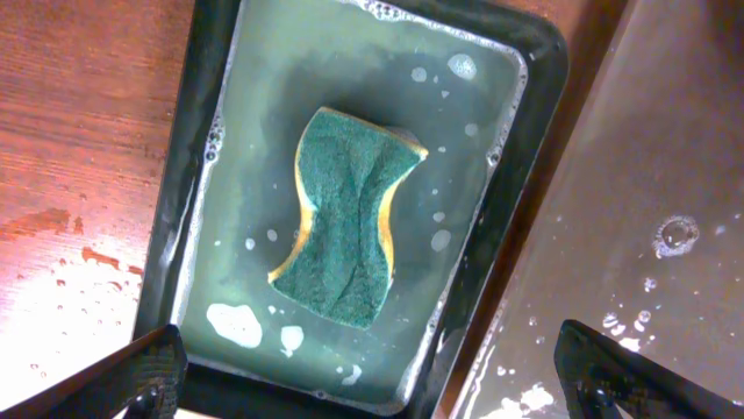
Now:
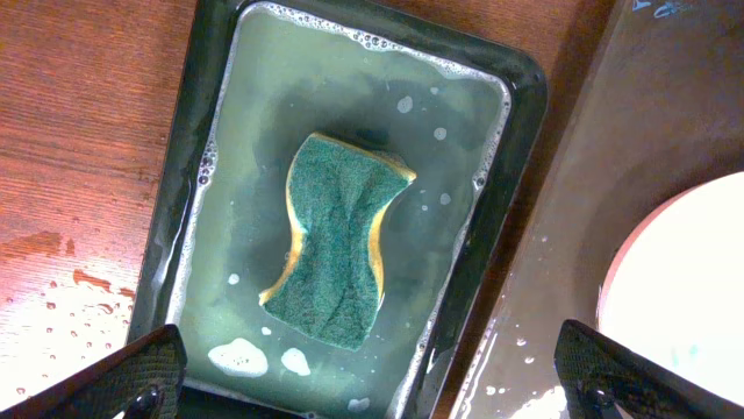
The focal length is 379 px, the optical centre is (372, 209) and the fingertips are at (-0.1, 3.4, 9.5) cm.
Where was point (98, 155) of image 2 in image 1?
[103, 131]
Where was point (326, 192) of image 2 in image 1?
[336, 168]
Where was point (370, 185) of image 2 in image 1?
[381, 161]
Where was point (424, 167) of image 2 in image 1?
[437, 143]
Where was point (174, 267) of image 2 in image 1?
[183, 245]
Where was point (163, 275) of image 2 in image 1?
[171, 253]
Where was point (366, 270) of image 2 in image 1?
[376, 248]
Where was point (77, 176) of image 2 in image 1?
[83, 152]
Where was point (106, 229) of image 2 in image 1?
[113, 207]
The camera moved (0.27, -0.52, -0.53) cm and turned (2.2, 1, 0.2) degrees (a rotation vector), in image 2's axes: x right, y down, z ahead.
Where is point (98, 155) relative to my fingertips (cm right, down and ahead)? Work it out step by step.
Match in image 1: (103, 131)
Lens distortion: small
Without the rotation = (103, 131) rotated by (-2.2, -1, -0.2) degrees = (95, 146)
Disparity in y = 146 − 155 = -9 px, too small to triangulate
Estimated depth ≈ 23.8 cm
Right of the camera ≈ -17.5 cm
Down from the camera ≈ -3.5 cm
From the fingertips = (right, down, depth) − fingertips = (-17.5, -3.5, 23.8) − (-0.1, 3.4, 9.5) = (-17.4, -6.9, 14.3) cm
Between the fingers? no
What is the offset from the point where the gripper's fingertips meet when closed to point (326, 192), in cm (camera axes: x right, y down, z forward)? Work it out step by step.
Match in image 1: (336, 168)
Lens distortion: small
Without the rotation = (336, 168) rotated by (-2.2, -1, -0.2) degrees = (329, 183)
Disparity in y = 183 − 192 = -9 px, too small to triangulate
Estimated depth ≈ 21.5 cm
Right of the camera = (x − centre x) × depth ÷ focal length = (326 − 372) × 21.5 ÷ 379 = -2.6 cm
Down from the camera = (y − centre y) × depth ÷ focal length = (192 − 209) × 21.5 ÷ 379 = -1.0 cm
From the fingertips = (right, down, depth) − fingertips = (-2.6, -1.0, 21.5) − (-0.1, 3.4, 9.5) = (-2.5, -4.4, 12.0) cm
Between the fingers? no
